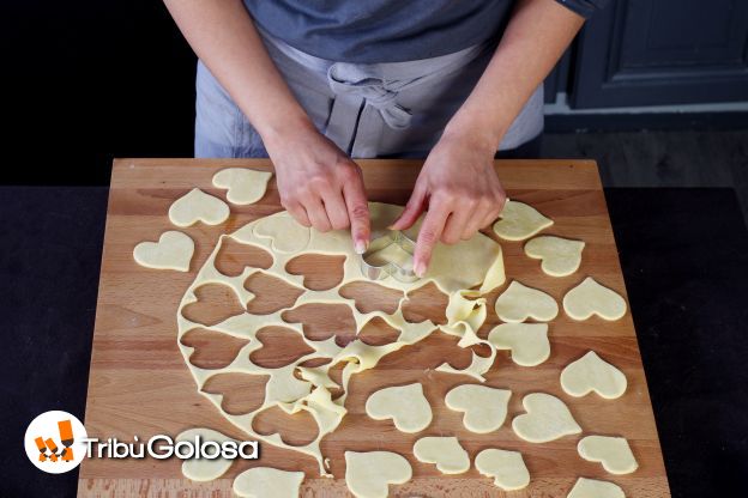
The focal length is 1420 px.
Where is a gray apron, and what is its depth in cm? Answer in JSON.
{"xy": [360, 104], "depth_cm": 158.1}
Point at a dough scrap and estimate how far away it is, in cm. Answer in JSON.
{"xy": [355, 353], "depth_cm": 139.4}
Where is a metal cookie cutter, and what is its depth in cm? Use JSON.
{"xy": [388, 265], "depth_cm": 148.5}
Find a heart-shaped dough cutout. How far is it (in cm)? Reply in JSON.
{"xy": [544, 419], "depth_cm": 136.4}
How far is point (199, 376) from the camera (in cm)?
138.6
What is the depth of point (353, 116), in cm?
159.9
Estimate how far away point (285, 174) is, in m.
1.49
